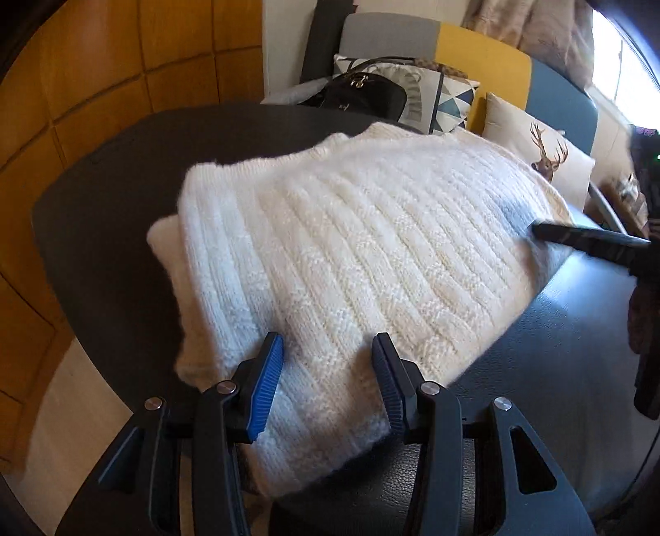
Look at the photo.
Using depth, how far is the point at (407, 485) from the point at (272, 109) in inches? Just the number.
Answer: 23.4
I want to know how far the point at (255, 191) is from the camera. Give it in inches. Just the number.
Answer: 6.8
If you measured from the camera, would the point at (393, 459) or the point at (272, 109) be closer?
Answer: point at (393, 459)
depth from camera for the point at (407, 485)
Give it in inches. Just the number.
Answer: 3.8
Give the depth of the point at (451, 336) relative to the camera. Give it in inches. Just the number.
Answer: 4.6
